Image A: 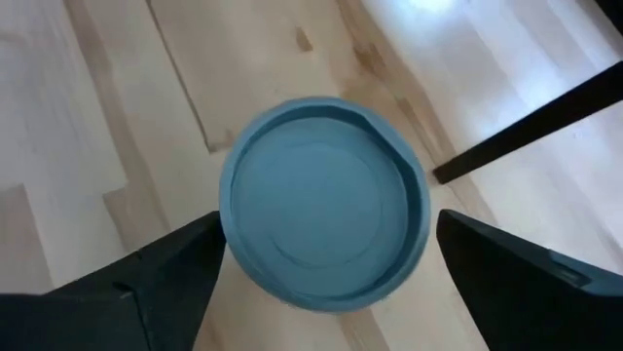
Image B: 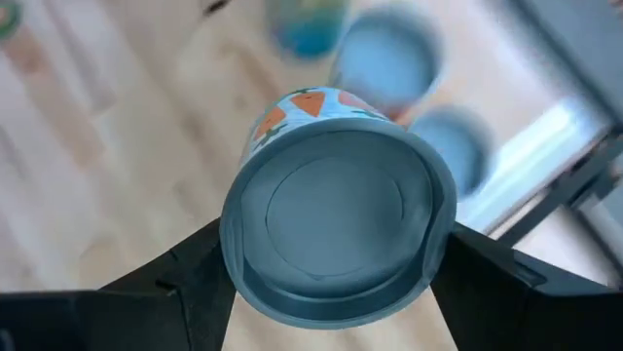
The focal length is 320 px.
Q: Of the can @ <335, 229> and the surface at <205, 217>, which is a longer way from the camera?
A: The surface at <205, 217>
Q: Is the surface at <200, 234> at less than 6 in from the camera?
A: Yep
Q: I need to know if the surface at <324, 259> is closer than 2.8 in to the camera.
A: Nope
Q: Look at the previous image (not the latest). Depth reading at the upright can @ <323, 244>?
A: About 3.7 in
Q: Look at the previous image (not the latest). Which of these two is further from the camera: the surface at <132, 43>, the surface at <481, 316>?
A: The surface at <132, 43>
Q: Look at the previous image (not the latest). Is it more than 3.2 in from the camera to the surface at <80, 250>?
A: Yep
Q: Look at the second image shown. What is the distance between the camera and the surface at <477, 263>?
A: About 2.9 in
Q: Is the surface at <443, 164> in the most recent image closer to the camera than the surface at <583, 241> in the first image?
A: Yep
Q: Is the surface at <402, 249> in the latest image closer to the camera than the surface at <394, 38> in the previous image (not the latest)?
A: Yep
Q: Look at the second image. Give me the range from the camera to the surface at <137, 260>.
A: About 14.9 in
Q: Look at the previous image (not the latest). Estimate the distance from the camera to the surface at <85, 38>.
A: About 7.4 in
